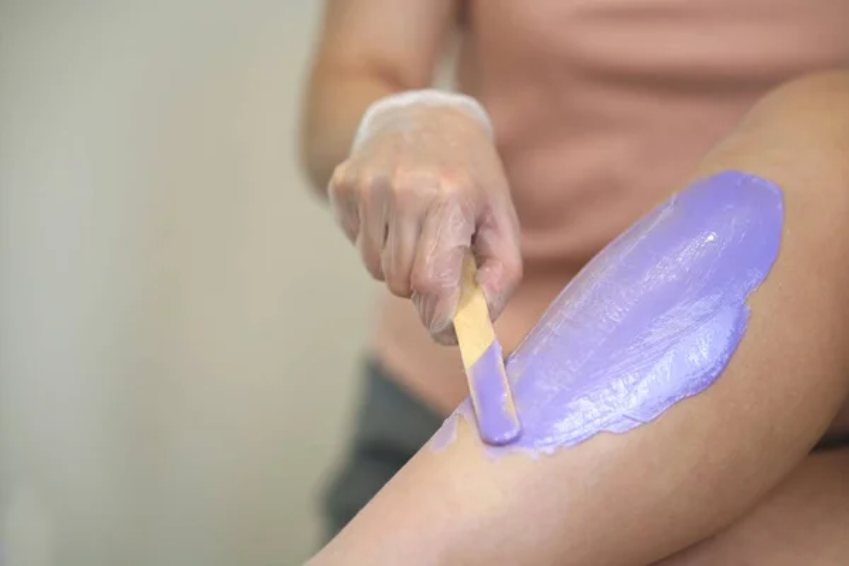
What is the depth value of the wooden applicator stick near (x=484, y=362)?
69.5 centimeters.
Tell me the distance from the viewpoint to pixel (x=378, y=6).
99.6 centimeters.
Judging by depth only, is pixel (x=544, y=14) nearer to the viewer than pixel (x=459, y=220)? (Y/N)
N.
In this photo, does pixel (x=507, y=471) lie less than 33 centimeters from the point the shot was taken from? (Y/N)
N.
